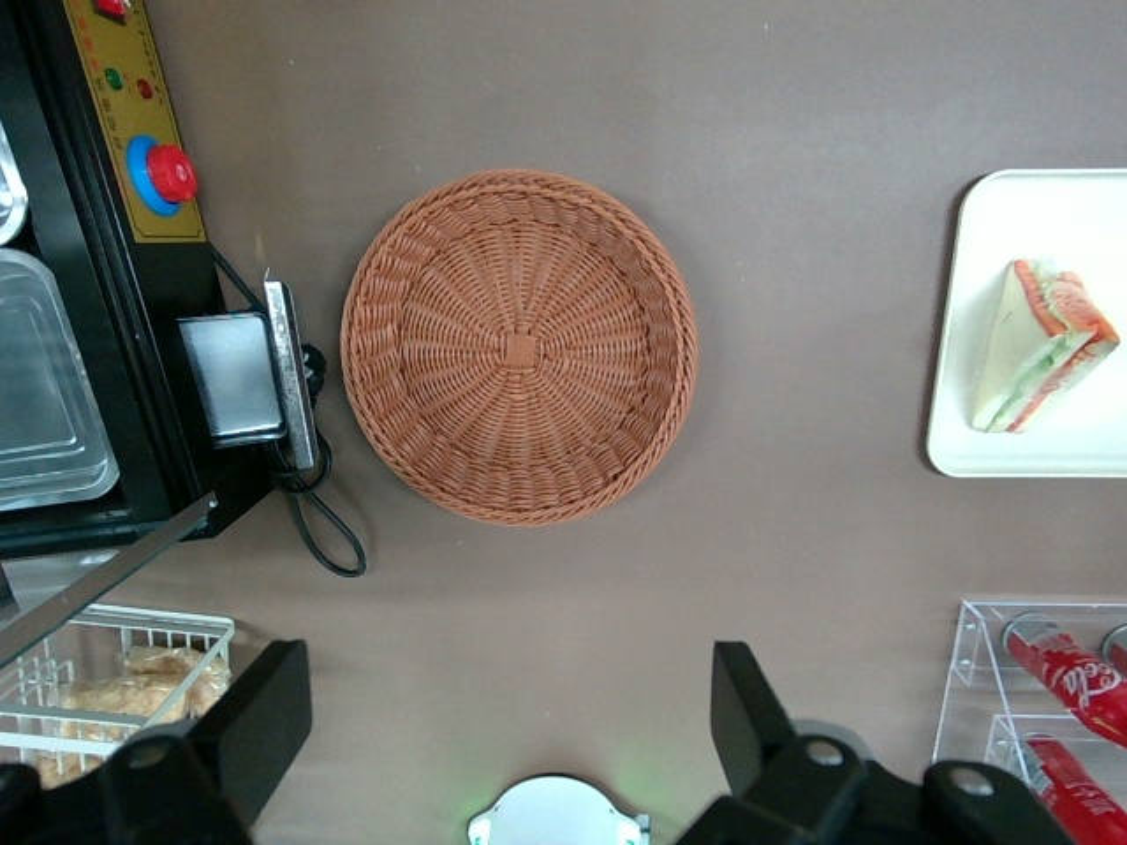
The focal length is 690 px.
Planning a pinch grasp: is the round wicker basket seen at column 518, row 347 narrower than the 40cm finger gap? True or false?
true
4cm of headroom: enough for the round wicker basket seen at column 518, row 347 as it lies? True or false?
false
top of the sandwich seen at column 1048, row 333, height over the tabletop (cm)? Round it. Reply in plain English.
The top of the sandwich seen at column 1048, row 333 is 11cm above the tabletop.
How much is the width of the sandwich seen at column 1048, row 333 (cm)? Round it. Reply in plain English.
To grasp the sandwich seen at column 1048, row 333, the gripper must open about 8cm.
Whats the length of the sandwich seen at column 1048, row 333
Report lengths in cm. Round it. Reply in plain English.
End to end, the sandwich seen at column 1048, row 333 spans about 11cm.
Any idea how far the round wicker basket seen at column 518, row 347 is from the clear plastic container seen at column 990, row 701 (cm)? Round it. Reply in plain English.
distance from the round wicker basket seen at column 518, row 347 to the clear plastic container seen at column 990, row 701 is roughly 60cm
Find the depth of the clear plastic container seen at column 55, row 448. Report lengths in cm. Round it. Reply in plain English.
The depth of the clear plastic container seen at column 55, row 448 is 55cm.
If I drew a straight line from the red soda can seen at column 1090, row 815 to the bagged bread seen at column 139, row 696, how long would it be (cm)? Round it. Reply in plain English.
The distance separating the red soda can seen at column 1090, row 815 and the bagged bread seen at column 139, row 696 is roughly 87cm.
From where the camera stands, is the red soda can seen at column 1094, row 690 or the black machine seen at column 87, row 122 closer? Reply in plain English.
Weighing the red soda can seen at column 1094, row 690 against the black machine seen at column 87, row 122 for camera distance, the nearer is the black machine.
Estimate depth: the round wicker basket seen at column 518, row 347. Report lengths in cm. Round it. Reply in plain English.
From the viewpoint of this photo, the round wicker basket seen at column 518, row 347 is 59cm away.
